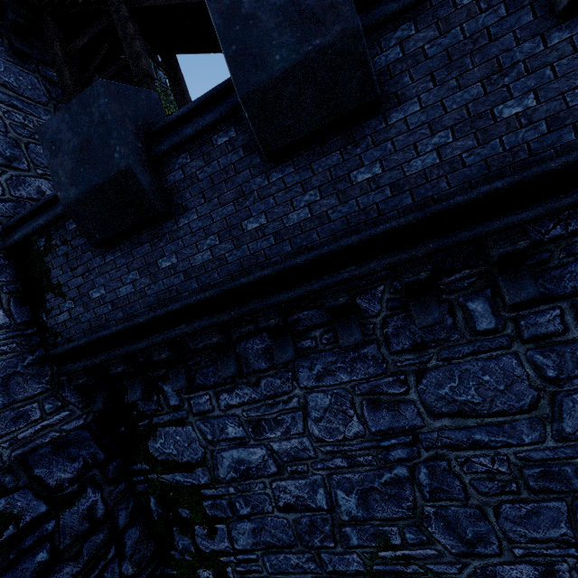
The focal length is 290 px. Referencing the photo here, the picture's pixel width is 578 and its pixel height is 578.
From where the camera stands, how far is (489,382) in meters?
3.62

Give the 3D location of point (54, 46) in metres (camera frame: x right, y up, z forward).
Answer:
(-5.51, 5.70, 6.79)

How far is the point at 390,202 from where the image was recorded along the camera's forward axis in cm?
329

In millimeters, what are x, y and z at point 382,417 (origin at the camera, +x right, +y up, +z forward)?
(1316, -1813, 4070)

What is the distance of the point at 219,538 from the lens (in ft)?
17.0

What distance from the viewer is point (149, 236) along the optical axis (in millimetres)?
4332

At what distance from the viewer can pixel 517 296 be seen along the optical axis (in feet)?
10.7

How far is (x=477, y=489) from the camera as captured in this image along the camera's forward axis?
3795mm

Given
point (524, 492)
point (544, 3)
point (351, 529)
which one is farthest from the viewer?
point (351, 529)

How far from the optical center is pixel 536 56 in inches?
109

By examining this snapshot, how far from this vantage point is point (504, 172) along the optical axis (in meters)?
2.94

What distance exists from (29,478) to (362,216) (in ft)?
20.8

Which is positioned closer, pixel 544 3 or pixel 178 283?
pixel 544 3

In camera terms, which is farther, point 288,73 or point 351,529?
point 351,529

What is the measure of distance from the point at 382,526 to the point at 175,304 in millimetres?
4442

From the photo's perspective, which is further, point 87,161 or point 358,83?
point 87,161

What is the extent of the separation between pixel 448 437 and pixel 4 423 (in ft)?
21.9

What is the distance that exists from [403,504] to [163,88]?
570 inches

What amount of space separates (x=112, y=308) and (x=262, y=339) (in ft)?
8.23

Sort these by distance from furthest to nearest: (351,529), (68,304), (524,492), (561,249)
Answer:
(68,304), (351,529), (524,492), (561,249)

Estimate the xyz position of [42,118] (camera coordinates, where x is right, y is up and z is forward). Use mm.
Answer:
(-5642, 3903, 6625)

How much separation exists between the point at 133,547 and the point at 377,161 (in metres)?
7.52

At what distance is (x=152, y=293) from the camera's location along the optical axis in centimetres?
443
